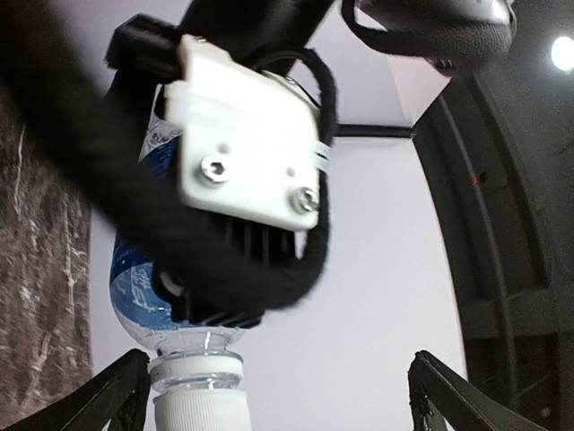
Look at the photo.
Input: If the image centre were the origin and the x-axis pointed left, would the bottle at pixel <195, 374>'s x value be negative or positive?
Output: Positive.
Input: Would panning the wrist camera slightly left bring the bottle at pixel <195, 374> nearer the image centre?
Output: Yes.
